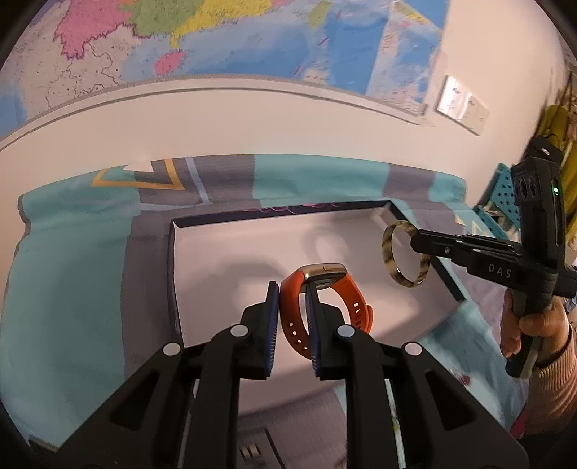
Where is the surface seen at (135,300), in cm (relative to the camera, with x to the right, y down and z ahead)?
(-14.4, 6.3, 16.2)

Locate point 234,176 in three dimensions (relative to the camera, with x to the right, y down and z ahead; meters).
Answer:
(-0.077, -0.077, 0.291)

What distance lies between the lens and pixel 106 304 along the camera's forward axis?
0.149 metres

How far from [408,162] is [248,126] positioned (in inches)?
13.15

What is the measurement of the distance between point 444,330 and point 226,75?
402mm

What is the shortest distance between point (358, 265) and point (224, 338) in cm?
20.3

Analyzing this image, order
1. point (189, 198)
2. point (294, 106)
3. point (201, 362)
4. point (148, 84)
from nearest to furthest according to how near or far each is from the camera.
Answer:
point (201, 362) < point (148, 84) < point (294, 106) < point (189, 198)

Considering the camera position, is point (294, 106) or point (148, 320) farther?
point (294, 106)

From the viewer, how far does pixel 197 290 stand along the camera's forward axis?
0.610 ft

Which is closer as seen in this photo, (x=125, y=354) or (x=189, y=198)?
(x=125, y=354)

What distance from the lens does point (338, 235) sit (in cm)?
27.5

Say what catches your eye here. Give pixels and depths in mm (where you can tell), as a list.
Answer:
- teal perforated rack (501, 195)
- orange watch (325, 299)
- bangle (404, 256)
- open dark-rimmed box (231, 260): 218 mm

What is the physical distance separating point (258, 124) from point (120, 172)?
20.0 cm

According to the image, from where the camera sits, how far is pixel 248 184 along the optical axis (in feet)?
1.008

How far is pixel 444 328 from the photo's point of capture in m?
0.200

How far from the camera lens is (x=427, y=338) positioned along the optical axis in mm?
190

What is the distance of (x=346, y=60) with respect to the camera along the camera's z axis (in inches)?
9.04

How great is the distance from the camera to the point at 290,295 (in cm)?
11.6
